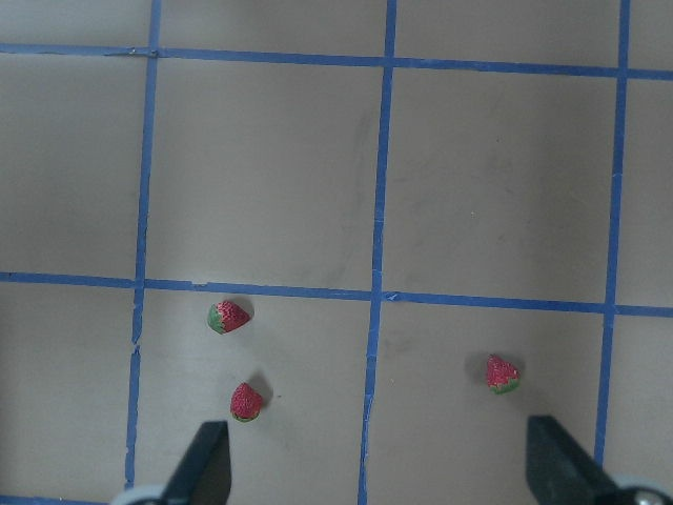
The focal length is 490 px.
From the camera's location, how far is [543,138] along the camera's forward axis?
1.610ft

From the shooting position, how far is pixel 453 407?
0.498 meters

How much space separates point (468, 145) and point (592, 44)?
0.160 m

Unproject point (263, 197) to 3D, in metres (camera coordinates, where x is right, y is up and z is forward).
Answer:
(-0.076, 0.058, 0.498)

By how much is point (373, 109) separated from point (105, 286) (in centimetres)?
32.9

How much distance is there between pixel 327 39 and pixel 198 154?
6.91 inches

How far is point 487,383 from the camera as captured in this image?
1.629 ft

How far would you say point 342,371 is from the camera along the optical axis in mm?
500

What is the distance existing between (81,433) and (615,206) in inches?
23.40

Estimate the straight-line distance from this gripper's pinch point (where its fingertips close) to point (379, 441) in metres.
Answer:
0.366

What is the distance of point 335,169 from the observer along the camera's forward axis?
496 mm

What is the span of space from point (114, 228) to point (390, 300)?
0.293 m

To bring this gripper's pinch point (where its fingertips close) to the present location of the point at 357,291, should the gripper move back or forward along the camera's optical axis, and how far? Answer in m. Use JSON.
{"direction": "forward", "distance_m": 0.337}

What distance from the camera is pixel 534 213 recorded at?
19.38 inches

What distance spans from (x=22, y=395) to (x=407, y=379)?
400 mm

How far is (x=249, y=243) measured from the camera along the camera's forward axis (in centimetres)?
49.9

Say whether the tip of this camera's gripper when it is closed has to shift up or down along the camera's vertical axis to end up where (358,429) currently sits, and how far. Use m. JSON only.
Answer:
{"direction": "down", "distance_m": 0.122}

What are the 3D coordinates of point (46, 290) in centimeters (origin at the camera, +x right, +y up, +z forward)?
(-30.1, -3.8, 50.4)

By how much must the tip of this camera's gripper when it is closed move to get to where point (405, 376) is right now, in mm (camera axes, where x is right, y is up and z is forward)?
(57, -67, 338)

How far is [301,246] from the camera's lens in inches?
19.61

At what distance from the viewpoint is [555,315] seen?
49.4 cm

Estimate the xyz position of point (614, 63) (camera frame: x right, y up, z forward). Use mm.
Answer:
(278, 191, 488)
